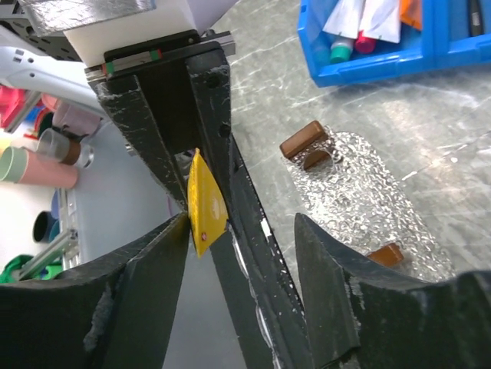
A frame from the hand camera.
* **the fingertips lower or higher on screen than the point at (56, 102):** lower
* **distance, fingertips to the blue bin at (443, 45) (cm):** 33
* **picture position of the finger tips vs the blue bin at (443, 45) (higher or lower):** lower
